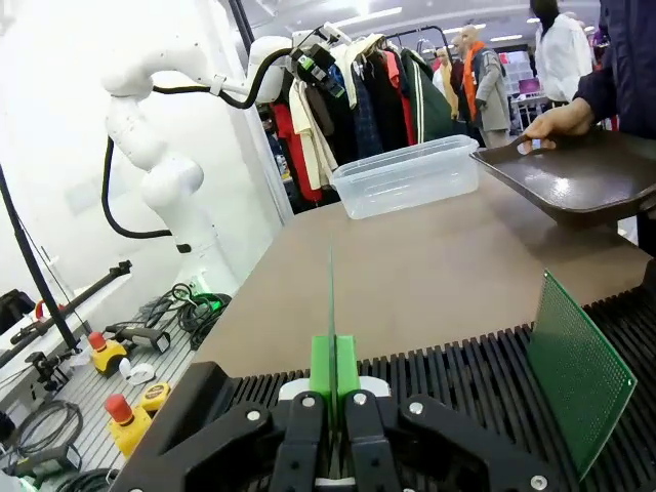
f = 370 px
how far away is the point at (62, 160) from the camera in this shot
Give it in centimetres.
205 cm.
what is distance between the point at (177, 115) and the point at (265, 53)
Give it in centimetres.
133 cm.
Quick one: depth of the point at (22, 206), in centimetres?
219 cm.
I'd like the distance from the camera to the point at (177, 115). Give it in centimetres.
189 cm.
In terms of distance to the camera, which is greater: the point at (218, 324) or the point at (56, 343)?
The point at (56, 343).
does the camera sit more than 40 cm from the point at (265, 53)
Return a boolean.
True
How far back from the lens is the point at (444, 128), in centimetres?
175 cm.
